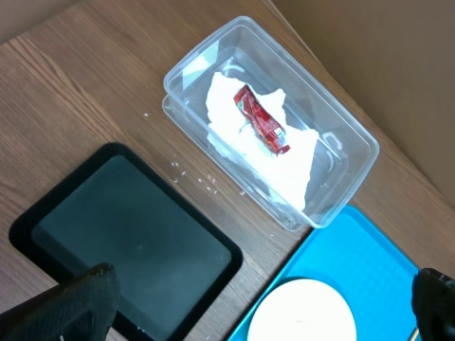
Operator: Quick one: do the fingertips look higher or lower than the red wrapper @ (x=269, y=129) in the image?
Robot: lower
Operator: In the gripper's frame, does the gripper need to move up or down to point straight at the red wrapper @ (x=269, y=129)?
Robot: down
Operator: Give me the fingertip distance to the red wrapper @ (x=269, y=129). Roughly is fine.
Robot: 45 cm
